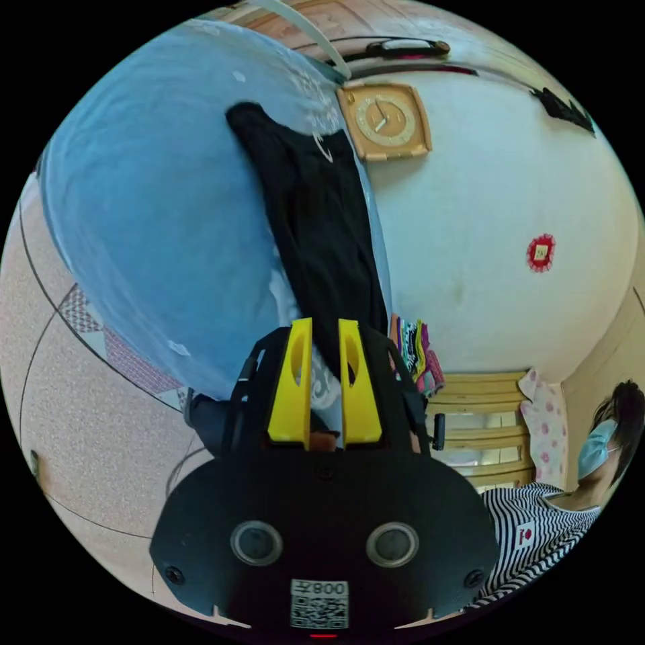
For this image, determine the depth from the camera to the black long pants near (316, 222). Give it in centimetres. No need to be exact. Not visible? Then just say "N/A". 26 centimeters
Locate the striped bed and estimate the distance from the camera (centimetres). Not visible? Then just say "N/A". N/A
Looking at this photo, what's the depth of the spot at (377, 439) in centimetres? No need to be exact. 6 centimeters
